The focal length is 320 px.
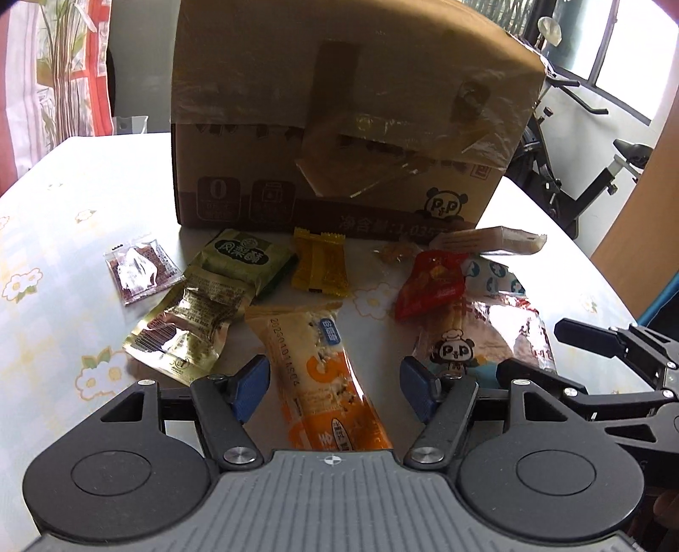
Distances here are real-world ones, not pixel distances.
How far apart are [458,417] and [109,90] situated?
4.768ft

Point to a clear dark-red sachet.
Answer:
[142,270]

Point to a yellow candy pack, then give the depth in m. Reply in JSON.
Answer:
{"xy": [320, 268], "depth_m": 0.238}

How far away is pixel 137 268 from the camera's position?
8.28 inches

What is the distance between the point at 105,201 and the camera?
26.4cm

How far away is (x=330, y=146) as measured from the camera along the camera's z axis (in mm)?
219

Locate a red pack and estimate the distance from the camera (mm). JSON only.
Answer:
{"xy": [428, 285], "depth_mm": 229}

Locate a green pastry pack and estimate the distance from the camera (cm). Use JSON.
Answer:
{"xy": [244, 259], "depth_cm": 21.9}

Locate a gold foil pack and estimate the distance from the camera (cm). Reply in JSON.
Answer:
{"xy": [186, 327], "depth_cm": 18.3}

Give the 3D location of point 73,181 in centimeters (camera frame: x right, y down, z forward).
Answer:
(-32.4, -13.2, 28.0)

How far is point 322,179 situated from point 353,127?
0.048 m

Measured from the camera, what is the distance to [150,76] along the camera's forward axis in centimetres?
97.8

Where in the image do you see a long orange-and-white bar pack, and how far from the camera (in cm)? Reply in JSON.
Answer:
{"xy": [322, 382], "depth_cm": 13.9}

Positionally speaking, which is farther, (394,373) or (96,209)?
(96,209)

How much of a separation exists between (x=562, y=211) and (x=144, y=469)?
1.615 meters

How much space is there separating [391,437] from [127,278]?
0.212m

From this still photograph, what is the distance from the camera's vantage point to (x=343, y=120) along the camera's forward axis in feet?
0.672

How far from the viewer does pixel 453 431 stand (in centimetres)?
6.9

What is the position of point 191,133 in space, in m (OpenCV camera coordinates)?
(-0.103, -0.112, 0.195)

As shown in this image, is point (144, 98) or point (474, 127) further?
point (144, 98)

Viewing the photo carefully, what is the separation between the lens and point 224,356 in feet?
0.595

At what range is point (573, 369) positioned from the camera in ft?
0.760

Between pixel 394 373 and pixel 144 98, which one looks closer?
pixel 394 373
